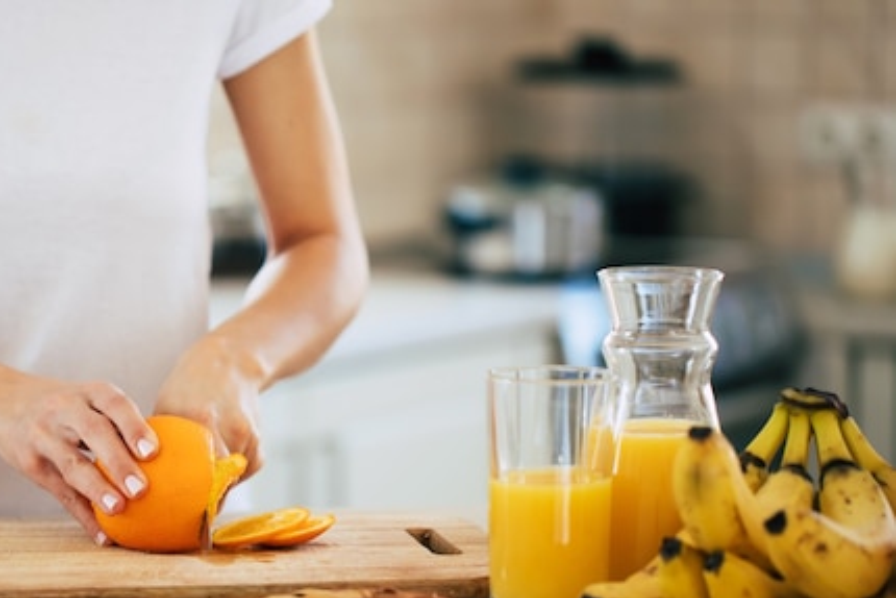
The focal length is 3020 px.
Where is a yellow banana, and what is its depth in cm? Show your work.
Pixel: (780, 486)
Edges: (751, 557), (809, 417)
Size in pixels = √((809 − 751)² + (557 − 417)²) = 152 px
Real size ≈ 8.2 cm
Distance = focal length × real size ÷ size in pixels = 3020 × 8.2 ÷ 152 = 162.9 cm
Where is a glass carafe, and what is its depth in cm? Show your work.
Pixel: (653, 394)
Edges: (636, 569), (669, 269)
Size in pixels = √((669 − 636)² + (569 − 269)²) = 302 px
Real size ≈ 17.1 cm
Distance = focal length × real size ÷ size in pixels = 3020 × 17.1 ÷ 302 = 171.0 cm
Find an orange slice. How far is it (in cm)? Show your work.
Pixel: (259, 528)
Edges: (213, 540), (309, 513)
Size in pixels = √((309 − 213)² + (540 − 513)²) = 100 px
Real size ≈ 6.2 cm
Distance = focal length × real size ÷ size in pixels = 3020 × 6.2 ÷ 100 = 187.2 cm
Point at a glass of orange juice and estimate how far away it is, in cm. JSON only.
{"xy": [549, 492], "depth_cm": 167.1}
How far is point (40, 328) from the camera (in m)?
2.111
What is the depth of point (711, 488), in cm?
160.2
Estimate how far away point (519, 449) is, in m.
1.675
